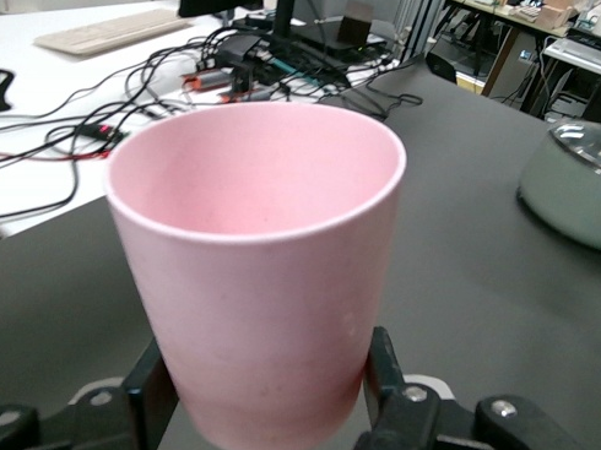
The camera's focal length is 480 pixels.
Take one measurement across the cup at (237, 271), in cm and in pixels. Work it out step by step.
True size ≈ 9.7 cm
Endpoints: (209, 441), (266, 103)
Size in pixels = √((266 - 209)² + (441 - 103)²) = 343 px
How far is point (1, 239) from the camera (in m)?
0.54
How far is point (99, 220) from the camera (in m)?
0.60
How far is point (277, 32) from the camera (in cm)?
107.2
